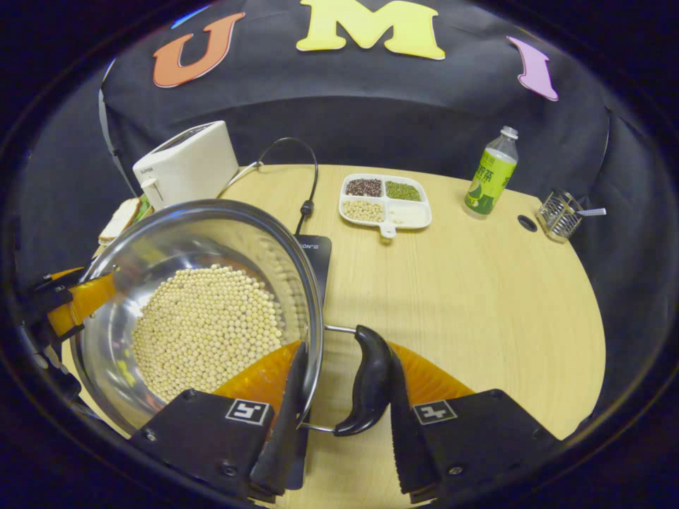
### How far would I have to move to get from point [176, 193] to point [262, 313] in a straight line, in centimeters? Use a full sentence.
As the crow flies, point [176, 193] to point [262, 313] is 28.1 centimeters.

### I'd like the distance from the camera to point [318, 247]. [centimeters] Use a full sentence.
Measured from the camera, point [318, 247] is 26.0 centimeters away.

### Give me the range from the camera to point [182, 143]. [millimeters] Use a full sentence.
Point [182, 143] has a depth from the camera of 261 millimeters.

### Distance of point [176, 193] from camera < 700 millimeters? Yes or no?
Yes

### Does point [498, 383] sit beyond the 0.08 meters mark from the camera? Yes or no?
Yes

